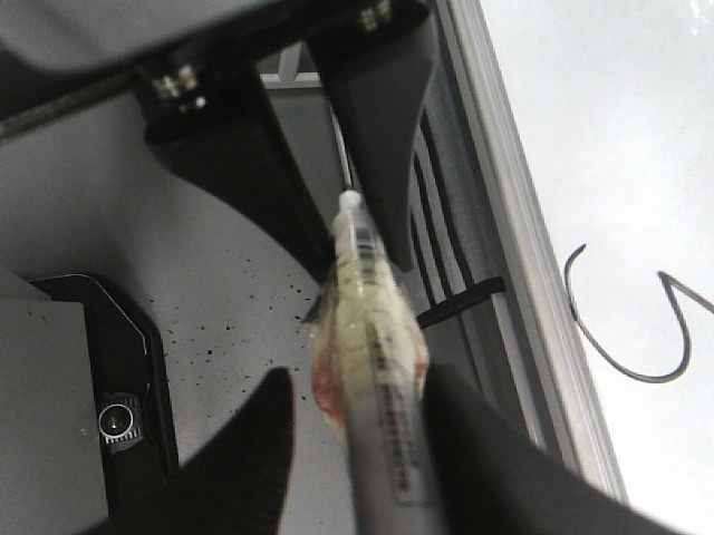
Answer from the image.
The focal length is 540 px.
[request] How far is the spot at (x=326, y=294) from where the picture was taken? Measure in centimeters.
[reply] 13.6 cm
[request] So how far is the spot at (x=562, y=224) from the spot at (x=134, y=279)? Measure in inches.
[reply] 36.6 in
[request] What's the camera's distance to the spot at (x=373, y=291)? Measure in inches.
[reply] 4.8 in
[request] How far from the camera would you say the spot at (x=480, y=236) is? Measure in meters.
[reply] 0.420 m
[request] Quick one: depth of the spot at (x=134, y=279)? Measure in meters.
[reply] 1.049 m
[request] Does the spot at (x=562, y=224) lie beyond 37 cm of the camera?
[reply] No
